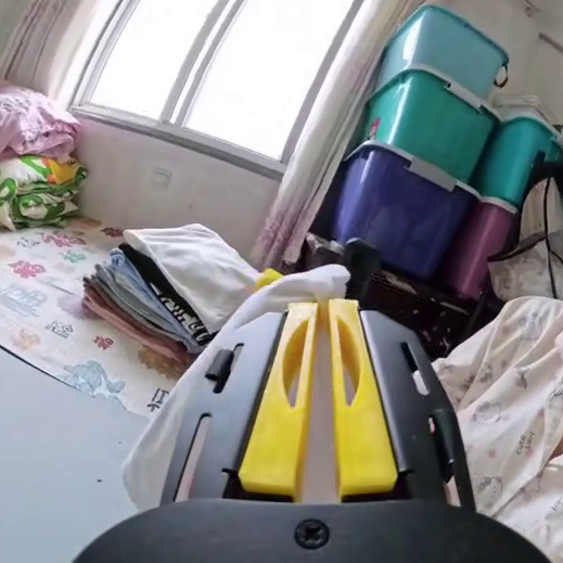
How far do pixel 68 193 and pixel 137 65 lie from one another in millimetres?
1122

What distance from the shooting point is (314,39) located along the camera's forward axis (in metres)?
1.771

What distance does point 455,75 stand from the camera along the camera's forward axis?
1005 millimetres

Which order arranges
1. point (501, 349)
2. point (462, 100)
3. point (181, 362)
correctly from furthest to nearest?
1. point (462, 100)
2. point (181, 362)
3. point (501, 349)

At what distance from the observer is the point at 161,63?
185.4 cm

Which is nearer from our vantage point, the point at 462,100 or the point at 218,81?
the point at 462,100

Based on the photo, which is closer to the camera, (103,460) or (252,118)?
(103,460)

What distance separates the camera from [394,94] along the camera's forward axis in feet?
3.736

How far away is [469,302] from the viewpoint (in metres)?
1.042

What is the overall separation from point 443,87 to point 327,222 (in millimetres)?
829

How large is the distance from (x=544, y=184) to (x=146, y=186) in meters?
2.074

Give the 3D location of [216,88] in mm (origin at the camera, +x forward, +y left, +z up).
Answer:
(1898, 488, 1354)

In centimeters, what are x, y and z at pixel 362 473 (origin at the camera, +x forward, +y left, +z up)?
(5.9, -1.8, -4.4)

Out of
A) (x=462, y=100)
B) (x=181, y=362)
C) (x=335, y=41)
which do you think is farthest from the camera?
(x=335, y=41)

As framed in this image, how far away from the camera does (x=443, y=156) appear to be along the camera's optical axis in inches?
42.29

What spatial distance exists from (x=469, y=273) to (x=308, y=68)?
175.5 cm

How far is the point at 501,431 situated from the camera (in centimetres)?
36.7

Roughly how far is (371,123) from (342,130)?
170mm

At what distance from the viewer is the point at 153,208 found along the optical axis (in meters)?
1.838

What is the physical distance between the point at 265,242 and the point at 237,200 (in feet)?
1.208

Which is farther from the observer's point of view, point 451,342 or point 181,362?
point 451,342

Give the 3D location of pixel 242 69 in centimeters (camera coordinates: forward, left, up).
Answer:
(185.7, 31.1, 148.2)

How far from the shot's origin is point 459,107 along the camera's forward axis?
3.299ft
